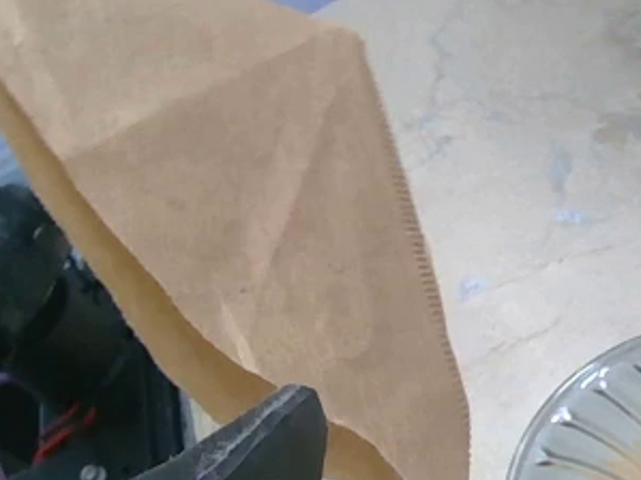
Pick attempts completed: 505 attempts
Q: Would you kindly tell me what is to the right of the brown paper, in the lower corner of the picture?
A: A round, clear, ribbed object
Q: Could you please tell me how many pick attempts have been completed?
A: 505 attempts have been completed.
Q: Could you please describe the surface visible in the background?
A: It is a pale, worn-looking surface with cracks and stains.
Q: Where along the depth axis is point [140, 82], counting from the camera? A rough figure will do.
A: 15 centimetres.
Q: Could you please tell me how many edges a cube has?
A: A cube has 12 edges.
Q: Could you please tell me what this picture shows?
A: It shows a brown paper filter with a crimped edge near a dark gripper tip, with dark equipment on the left and a clear ribbed object at the lower right, over a pale, worn surface.
Q: What's the range from the camera to the filter at pixel [234, 206]? A rough figure will do.
A: 16 centimetres.
Q: Tell me whether point [157, 418] is closer to the camera than point [65, 95].
A: No.
Q: How far into the scene is point [249, 168], counting from the camera? A rough figure will do.
A: 16 centimetres.
